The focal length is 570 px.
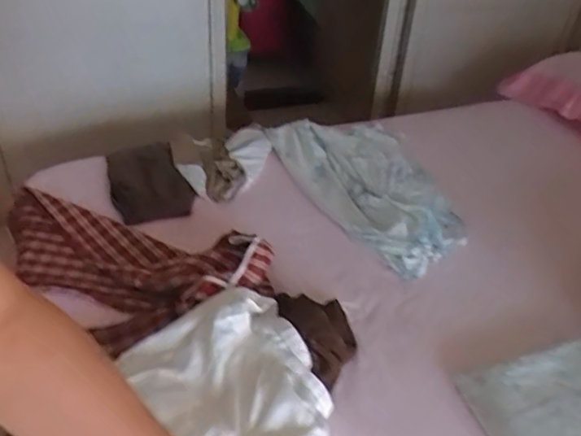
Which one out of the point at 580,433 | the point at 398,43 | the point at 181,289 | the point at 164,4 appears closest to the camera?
the point at 580,433

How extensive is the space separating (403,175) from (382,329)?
0.499 meters

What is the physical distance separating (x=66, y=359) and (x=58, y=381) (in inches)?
0.54

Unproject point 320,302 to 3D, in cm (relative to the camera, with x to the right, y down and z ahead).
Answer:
(5.6, 15.8, 107.0)

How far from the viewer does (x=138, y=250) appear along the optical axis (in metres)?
1.175

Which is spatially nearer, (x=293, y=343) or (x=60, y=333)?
(x=60, y=333)

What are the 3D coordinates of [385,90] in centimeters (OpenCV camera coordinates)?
(35.9, -48.2, 215.8)

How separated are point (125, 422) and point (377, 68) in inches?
75.69

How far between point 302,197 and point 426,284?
372 mm

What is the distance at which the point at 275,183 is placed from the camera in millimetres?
1464

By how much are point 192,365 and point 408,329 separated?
0.418 metres

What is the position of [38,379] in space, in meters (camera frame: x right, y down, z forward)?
(-0.158, 0.101, 0.357)

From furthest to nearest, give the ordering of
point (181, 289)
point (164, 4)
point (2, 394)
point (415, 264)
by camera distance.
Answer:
point (164, 4)
point (415, 264)
point (181, 289)
point (2, 394)

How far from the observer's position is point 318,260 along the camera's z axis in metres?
1.305

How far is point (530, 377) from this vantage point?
3.108 ft

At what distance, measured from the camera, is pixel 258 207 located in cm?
147.2

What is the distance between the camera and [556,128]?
1.943 metres

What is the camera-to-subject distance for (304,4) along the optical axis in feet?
8.827

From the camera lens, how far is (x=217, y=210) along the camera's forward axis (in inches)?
50.80

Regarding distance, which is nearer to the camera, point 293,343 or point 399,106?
point 293,343

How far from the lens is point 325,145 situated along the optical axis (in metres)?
1.504

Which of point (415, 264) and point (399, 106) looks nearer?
point (415, 264)

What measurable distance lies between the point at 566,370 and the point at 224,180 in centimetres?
81.6
